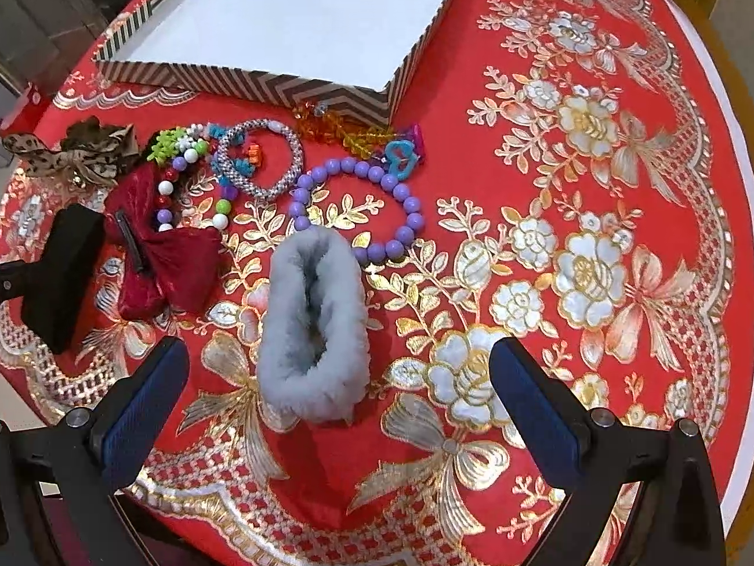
1. If the grey fluffy scrunchie near (313,325) rolls and bumps the red velvet bow near (169,256), does the red velvet bow near (169,256) get pushed right or left as the camera sees it?
[a] left
[b] right
[a]
2. To move the red velvet bow near (169,256) farther from the middle of the picture, which way would it have to go, left or right?
[a] right
[b] left
[b]
3. To put the striped box near (244,85) dead centre, is aiming the camera a bit more to the left the correct fix?
[a] yes
[b] no
[a]
4. Starting from the middle of the photo, should the arm slide right or left to touch the striped box near (244,85)?
[a] right
[b] left
[b]
